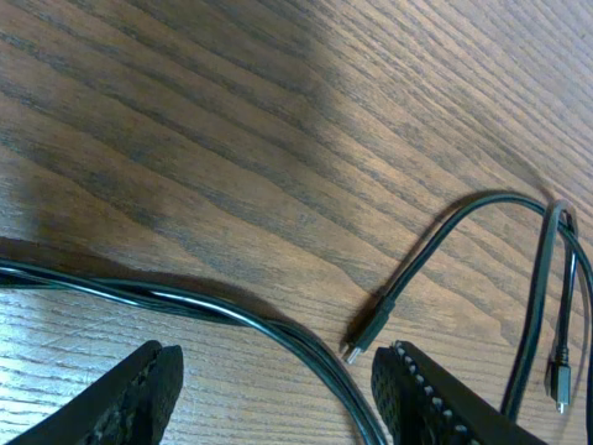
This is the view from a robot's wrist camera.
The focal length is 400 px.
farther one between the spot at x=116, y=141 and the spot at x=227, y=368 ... The spot at x=227, y=368
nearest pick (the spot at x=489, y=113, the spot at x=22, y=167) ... The spot at x=22, y=167
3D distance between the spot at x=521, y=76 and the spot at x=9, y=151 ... 22 cm
